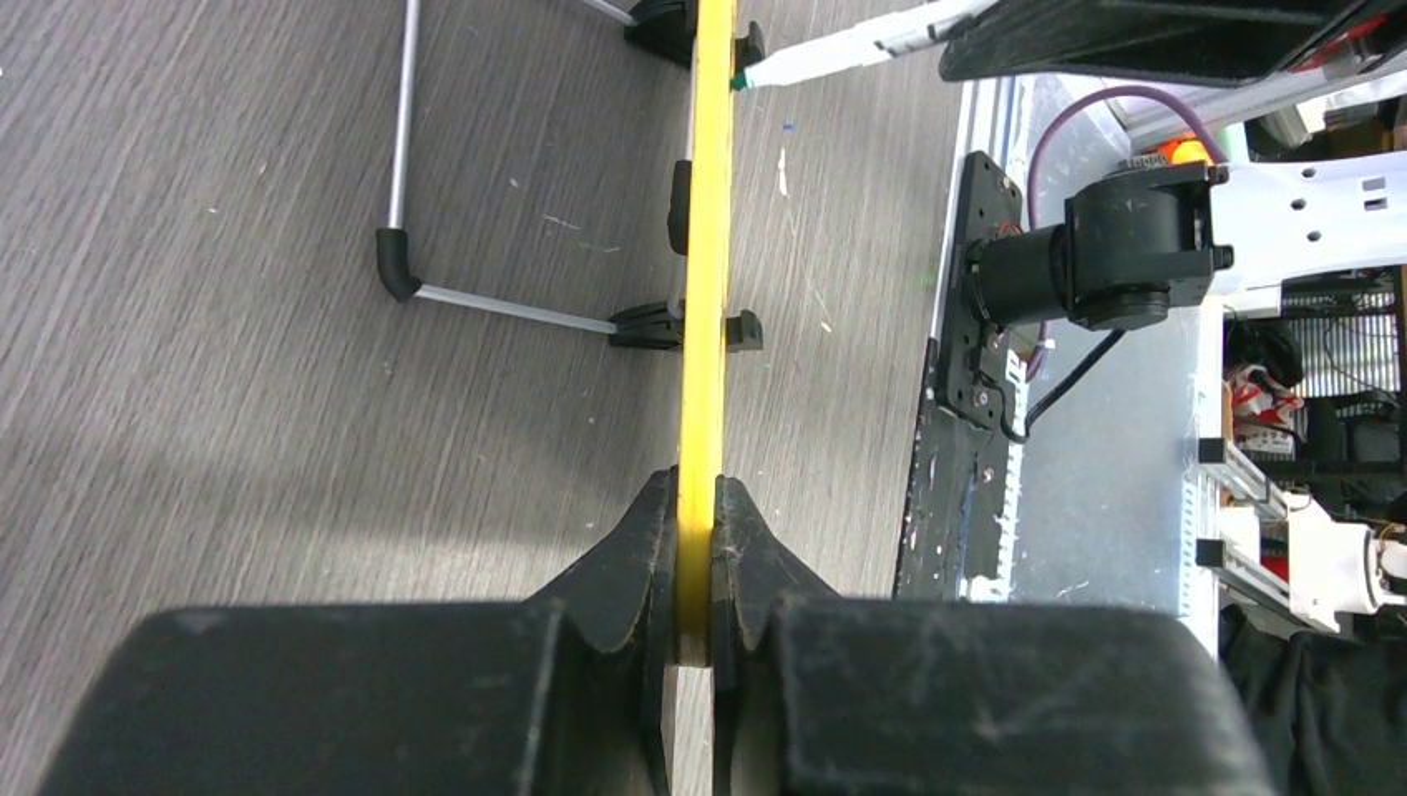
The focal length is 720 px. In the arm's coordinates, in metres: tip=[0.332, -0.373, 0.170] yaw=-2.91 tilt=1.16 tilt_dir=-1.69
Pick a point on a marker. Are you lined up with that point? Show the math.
Marker: at (896, 33)
Spot straight below the gripper: (447, 502)
Gap right in the image ≈ 0.042 m
Gap up in the image ≈ 0.109 m
Image right, in the arm's axes = (cos(yaw), sin(yaw)) = (cos(-2.91), sin(-2.91)) = (-0.973, -0.230)
Image up, in the arm's axes = (-sin(yaw), cos(yaw)) = (0.230, -0.973)
Move = gap right × image right + gap up × image up = 0.042 × (-0.973, -0.230) + 0.109 × (0.230, -0.973) = (-0.016, -0.116) m
Goal = tip + move = (0.332, -0.373) + (-0.016, -0.116) = (0.316, -0.489) m
Length of the move = √((-0.016)² + (-0.116)²) = 0.117 m
Lined up (within 0.02 m)? 0.117 ≥ 0.02, so no
